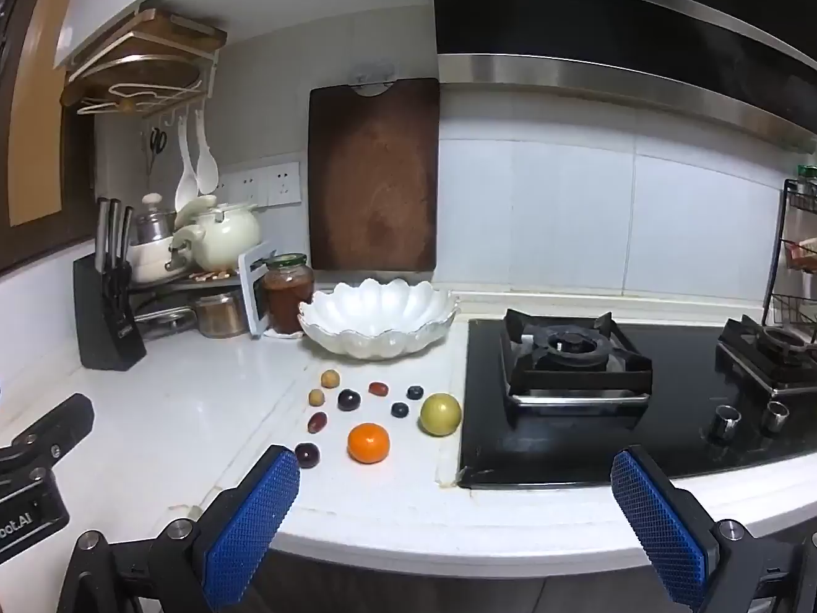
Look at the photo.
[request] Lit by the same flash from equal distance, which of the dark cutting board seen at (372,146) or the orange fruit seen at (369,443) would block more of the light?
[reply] the dark cutting board
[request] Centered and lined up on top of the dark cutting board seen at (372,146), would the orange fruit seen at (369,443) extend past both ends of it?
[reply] no
